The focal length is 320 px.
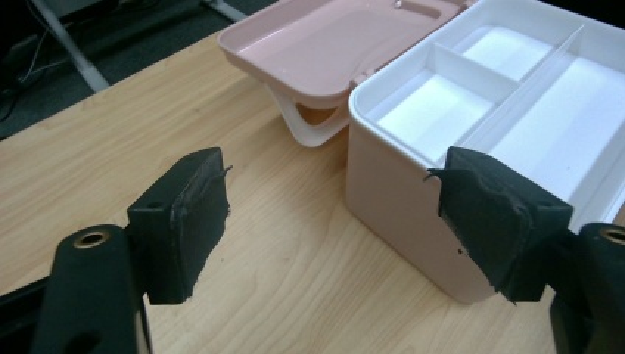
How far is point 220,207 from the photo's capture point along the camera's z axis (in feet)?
0.32

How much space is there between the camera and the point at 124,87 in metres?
0.43

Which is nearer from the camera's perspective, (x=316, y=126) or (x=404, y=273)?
(x=404, y=273)

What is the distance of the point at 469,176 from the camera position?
88 mm

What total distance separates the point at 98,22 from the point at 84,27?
2.80 inches

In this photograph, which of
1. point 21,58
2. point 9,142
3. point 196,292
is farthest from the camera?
point 21,58

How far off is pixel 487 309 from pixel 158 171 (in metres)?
0.34

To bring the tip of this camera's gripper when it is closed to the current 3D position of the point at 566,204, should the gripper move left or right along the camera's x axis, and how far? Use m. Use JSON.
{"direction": "right", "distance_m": 0.051}

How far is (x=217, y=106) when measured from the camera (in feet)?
1.33

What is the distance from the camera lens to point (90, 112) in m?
0.41

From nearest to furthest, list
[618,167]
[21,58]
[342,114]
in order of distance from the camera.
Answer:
[618,167] → [342,114] → [21,58]

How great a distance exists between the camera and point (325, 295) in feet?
0.89

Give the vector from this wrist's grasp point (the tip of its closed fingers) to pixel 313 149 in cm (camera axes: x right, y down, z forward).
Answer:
(-0.4, -2.6, 25.3)

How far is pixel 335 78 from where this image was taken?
28.7 cm

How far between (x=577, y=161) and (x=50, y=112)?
1.77 m

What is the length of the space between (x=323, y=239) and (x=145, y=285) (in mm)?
234

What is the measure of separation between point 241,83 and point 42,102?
4.900ft

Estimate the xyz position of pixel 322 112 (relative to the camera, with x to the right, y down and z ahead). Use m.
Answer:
(0.009, -0.064, 0.316)

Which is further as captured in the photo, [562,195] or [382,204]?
[382,204]

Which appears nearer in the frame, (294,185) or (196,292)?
(196,292)

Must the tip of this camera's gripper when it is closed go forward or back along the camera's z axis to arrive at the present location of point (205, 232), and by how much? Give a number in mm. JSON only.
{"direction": "back", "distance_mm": 21}

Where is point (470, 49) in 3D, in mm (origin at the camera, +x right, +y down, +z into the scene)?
(141, -114, 283)

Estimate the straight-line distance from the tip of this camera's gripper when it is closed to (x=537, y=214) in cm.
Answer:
6.0

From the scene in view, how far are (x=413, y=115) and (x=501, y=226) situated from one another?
17.1cm

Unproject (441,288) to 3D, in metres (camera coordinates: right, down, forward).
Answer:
(0.108, 0.093, 0.268)

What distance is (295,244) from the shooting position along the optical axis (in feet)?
0.97

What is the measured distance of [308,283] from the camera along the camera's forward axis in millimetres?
276
